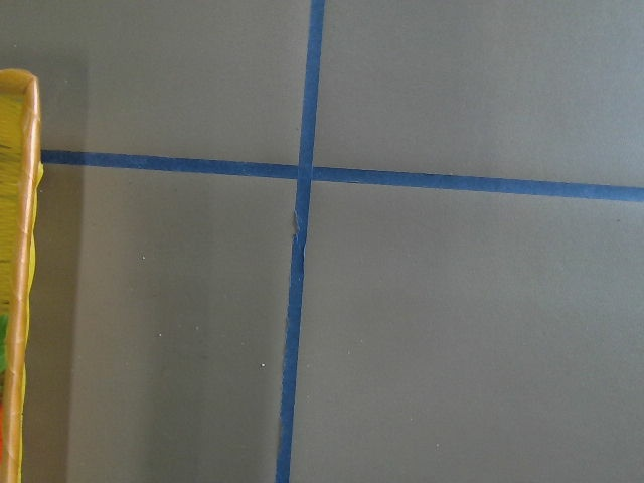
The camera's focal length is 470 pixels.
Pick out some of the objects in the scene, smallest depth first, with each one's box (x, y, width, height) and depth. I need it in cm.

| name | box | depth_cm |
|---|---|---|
| yellow box | [0, 70, 42, 413] | 29.3 |
| green object | [0, 314, 9, 59] | 32.3 |
| blue tape | [313, 167, 331, 35] | 33.6 |
| blue tape | [276, 0, 49, 483] | 33.7 |
| blue tape | [42, 150, 256, 29] | 33.7 |

